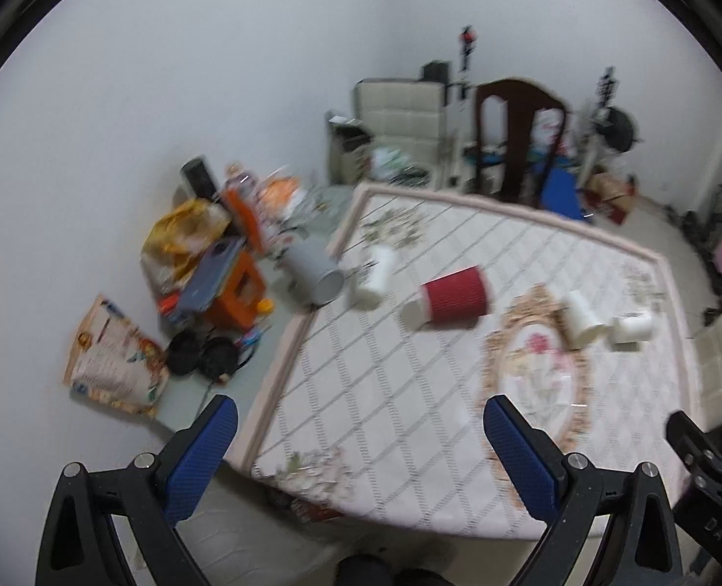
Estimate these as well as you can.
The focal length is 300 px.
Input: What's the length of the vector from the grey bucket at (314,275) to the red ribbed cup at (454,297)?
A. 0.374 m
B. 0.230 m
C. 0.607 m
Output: B. 0.230 m
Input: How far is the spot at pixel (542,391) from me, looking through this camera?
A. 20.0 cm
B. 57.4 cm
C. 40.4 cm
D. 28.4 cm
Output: C. 40.4 cm
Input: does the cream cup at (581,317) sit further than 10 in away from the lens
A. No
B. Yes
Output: B. Yes
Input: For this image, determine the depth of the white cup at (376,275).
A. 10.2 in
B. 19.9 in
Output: B. 19.9 in
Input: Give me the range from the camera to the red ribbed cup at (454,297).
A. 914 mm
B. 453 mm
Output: B. 453 mm
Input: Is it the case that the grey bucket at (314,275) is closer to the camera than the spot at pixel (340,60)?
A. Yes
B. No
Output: A. Yes
